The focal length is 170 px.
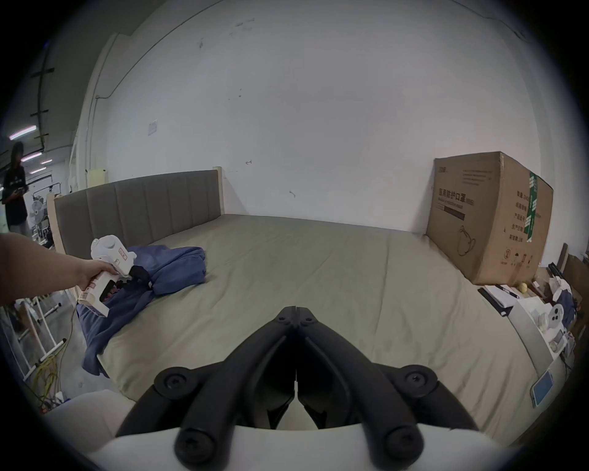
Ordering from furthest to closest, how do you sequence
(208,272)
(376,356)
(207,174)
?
(207,174) → (208,272) → (376,356)

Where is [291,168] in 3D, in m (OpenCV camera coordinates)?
(-0.017, -0.448, 1.100)

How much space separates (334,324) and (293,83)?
133.8 cm

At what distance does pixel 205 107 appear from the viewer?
3.626ft

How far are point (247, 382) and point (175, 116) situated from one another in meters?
2.062

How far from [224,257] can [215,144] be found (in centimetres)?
106.9

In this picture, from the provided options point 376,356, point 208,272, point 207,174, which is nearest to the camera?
point 376,356

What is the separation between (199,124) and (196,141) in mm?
164

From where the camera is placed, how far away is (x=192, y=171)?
38.23 inches

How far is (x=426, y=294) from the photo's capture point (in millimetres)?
398

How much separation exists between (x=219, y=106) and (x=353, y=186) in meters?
1.219

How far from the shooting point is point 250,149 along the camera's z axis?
113.4cm

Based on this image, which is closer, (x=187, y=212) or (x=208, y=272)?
(x=208, y=272)

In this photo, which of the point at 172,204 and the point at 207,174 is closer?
the point at 172,204

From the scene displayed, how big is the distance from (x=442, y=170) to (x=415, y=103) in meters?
0.468

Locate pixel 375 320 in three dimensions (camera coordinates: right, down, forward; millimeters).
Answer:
(183, 191, 335)

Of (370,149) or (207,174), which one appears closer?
(370,149)

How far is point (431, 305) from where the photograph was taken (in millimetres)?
352

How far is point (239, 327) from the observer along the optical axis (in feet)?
1.051

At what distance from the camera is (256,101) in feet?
3.257

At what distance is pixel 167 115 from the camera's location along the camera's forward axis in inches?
48.18

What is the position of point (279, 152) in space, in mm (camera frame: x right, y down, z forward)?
(-102, -561, 1087)

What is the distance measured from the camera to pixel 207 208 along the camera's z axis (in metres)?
1.148
